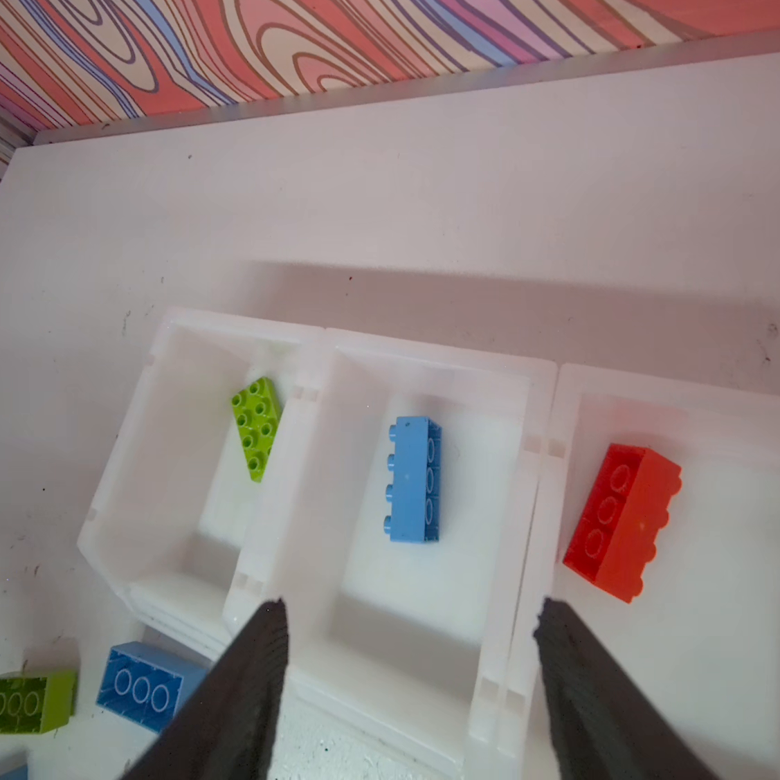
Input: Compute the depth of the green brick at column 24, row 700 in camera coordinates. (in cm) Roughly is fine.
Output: About 32 cm.
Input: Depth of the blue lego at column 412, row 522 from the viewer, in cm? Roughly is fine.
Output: I'd say 25 cm.
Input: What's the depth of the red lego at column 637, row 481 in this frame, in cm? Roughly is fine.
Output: About 21 cm.
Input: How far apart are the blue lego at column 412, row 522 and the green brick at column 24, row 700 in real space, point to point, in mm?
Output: Roughly 307 mm in a straight line.
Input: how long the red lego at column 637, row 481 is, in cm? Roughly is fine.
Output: Roughly 6 cm at its longest.
